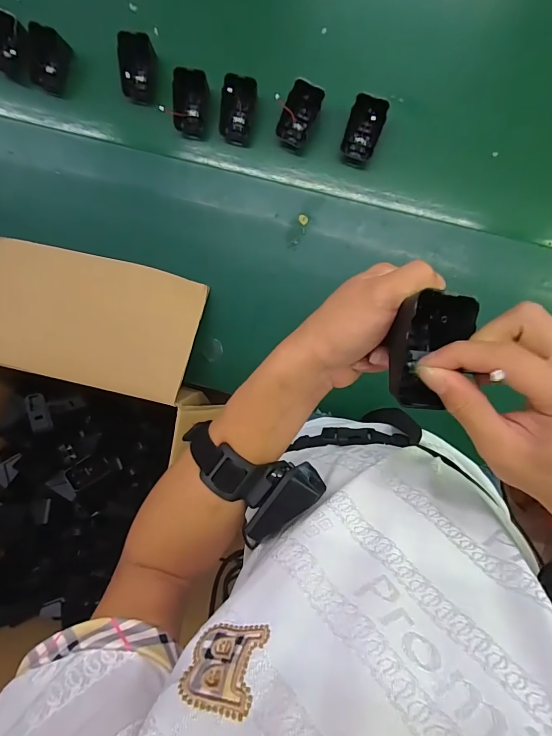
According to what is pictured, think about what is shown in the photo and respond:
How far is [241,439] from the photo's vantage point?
0.928 ft

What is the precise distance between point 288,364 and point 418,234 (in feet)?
1.17

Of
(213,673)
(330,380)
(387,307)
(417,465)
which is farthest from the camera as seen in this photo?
(417,465)

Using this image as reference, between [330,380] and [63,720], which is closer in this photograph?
[63,720]

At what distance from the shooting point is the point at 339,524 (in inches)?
10.50

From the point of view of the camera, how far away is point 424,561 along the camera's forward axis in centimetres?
25.3

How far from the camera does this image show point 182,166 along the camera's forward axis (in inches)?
21.78

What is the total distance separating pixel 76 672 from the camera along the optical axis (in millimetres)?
206

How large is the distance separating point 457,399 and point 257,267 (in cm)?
38.3

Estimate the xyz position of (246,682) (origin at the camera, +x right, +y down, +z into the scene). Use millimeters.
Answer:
(-13, 142, 177)

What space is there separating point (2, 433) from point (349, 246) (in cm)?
63.7

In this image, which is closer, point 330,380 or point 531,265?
point 330,380

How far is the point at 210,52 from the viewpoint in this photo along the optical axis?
0.53m

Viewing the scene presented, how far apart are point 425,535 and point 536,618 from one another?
7.2 cm

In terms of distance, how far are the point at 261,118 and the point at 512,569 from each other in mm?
572

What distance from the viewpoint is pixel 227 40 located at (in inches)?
21.07

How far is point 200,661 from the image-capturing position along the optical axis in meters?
0.19

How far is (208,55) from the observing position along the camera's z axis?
53.4cm

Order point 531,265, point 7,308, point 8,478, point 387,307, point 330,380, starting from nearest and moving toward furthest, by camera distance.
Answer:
1. point 387,307
2. point 330,380
3. point 531,265
4. point 7,308
5. point 8,478

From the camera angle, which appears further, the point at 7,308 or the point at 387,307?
the point at 7,308

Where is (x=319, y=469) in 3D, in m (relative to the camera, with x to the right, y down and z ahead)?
(0.040, 0.094, 0.360)

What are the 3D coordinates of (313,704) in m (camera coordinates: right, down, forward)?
(0.016, 0.146, 0.170)

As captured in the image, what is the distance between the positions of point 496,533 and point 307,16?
0.64 m
